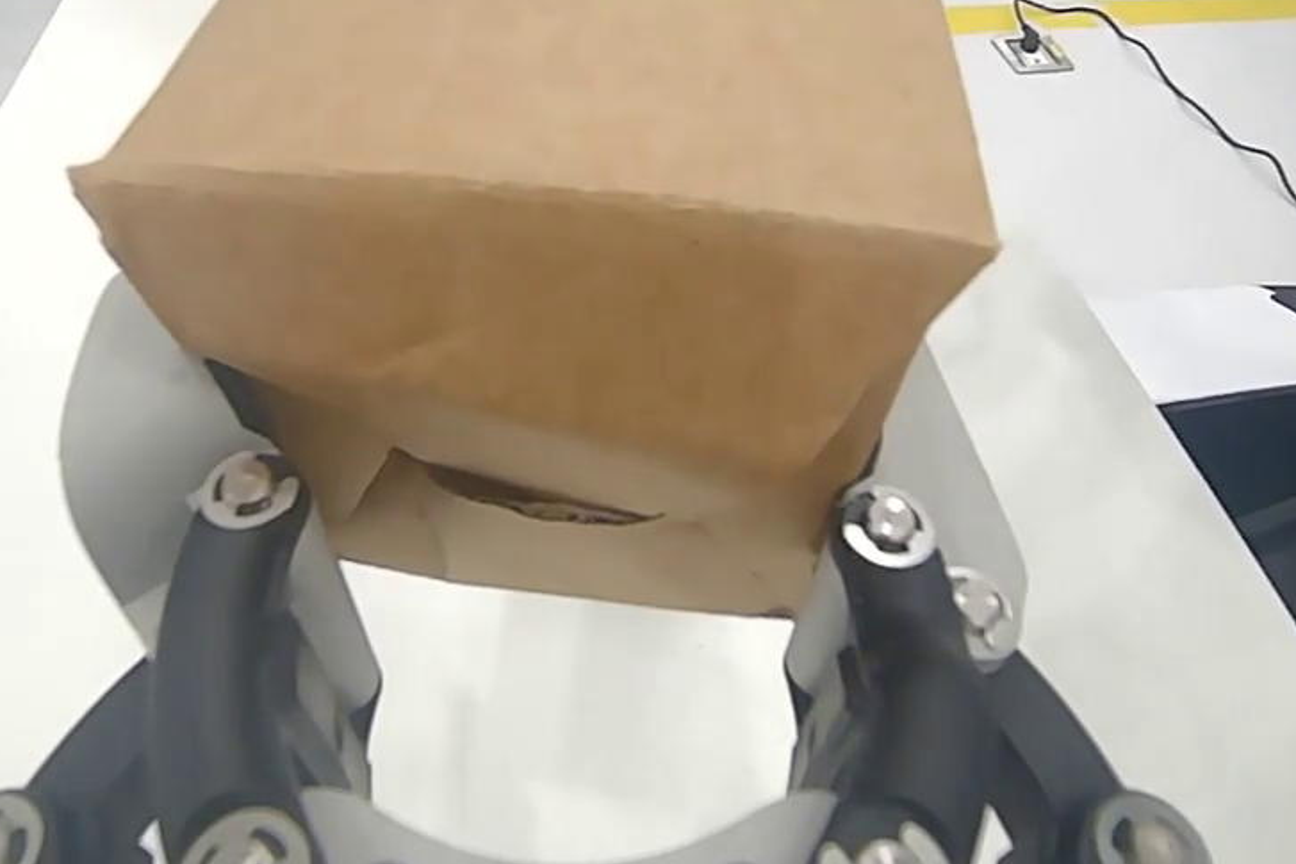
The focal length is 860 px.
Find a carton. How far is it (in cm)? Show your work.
Location: (557, 104)
Endpoints: (71, 184), (998, 238)
Apparent size = sqrt((998 - 71)^2 + (238 - 184)^2) = 929 px
Physical size ≈ 8.1 cm
Depth = focal length * physical size / apparent size = 860 * 8.1 / 929 = 7.5 cm
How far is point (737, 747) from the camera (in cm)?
28.9
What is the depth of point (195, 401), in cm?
9.1
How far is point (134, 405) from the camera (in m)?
0.090
